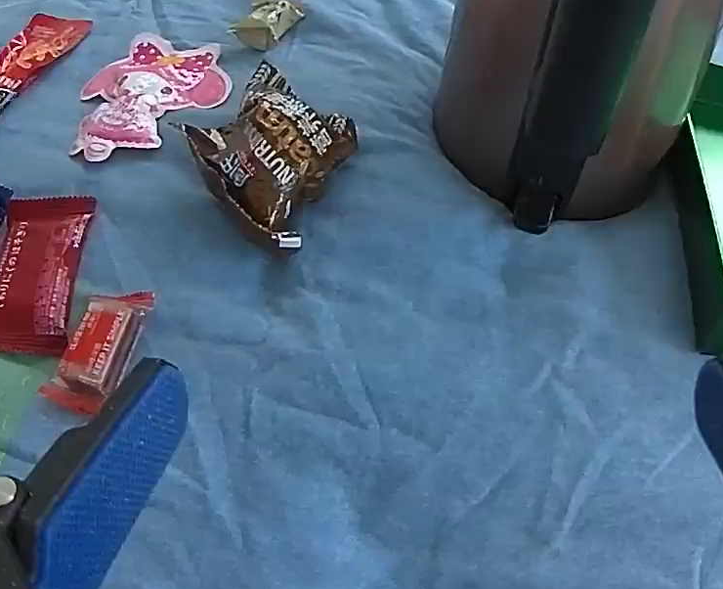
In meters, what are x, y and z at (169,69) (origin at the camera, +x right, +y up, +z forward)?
(-0.124, 0.135, 0.347)

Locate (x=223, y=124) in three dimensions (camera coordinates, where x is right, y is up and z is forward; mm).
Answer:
(-79, 92, 321)

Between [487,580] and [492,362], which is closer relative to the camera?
[487,580]

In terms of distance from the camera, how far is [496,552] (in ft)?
0.661

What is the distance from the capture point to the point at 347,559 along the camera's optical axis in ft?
0.665

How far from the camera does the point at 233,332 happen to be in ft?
0.831

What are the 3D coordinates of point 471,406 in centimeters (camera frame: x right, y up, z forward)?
(4.2, -4.5, 23.2)

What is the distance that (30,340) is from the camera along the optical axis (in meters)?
0.247

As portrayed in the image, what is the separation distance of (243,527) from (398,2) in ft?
1.180

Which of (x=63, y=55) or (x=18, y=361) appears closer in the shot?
(x=18, y=361)

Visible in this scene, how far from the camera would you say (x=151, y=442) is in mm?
101

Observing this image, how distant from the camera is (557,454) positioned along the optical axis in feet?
0.714

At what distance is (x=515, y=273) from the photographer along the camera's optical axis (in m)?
0.271

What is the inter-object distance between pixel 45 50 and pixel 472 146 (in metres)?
0.311

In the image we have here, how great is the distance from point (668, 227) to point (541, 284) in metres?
0.091

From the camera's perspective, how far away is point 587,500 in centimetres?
20.7

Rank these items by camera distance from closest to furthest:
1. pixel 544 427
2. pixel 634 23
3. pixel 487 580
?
pixel 634 23
pixel 487 580
pixel 544 427

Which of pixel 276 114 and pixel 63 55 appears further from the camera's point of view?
pixel 63 55

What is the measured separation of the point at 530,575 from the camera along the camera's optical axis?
19.6 centimetres

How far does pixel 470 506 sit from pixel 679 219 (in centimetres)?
19.5

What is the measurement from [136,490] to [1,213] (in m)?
0.249

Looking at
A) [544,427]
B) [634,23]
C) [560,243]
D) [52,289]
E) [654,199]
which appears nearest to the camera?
[634,23]

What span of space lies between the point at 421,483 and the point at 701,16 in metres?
0.225
